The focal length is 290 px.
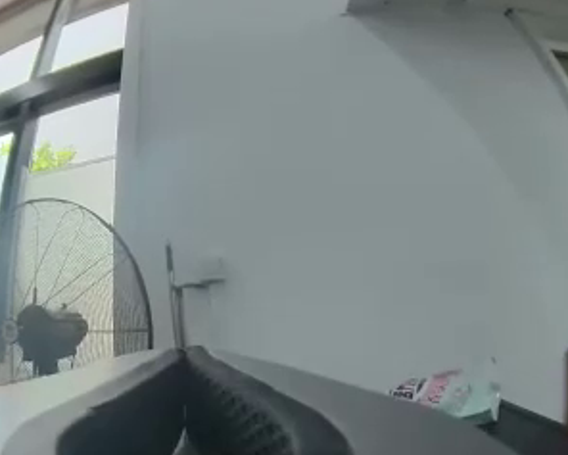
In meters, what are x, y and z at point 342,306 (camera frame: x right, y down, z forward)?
(0.206, 0.267, 1.033)

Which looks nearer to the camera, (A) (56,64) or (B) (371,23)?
(B) (371,23)

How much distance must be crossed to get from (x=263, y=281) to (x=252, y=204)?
0.936 ft

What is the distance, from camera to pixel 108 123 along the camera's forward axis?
1.549 meters

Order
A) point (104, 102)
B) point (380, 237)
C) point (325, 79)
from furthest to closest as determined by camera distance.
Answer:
point (104, 102) > point (325, 79) > point (380, 237)

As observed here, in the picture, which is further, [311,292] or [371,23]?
[371,23]

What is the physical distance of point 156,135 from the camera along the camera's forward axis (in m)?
1.138

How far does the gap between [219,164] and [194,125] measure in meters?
0.225

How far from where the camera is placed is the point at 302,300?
1024 mm

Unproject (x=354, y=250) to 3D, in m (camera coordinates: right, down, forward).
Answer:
(0.251, 0.082, 1.088)

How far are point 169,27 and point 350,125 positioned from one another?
44.21 inches

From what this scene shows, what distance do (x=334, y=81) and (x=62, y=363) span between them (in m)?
1.537

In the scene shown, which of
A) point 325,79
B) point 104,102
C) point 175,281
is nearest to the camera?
point 175,281

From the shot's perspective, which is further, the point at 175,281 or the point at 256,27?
the point at 256,27

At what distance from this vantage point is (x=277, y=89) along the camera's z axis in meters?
1.245

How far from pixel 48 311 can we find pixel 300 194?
3.113ft

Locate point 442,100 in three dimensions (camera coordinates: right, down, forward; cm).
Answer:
(76.9, -56.0, 131.1)

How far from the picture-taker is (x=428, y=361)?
101.5 cm

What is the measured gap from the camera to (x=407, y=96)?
1296 mm

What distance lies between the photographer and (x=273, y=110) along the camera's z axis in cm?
121.2

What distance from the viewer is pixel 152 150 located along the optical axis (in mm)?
1117

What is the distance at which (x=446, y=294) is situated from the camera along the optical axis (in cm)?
108.2

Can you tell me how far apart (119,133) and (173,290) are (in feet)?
2.509
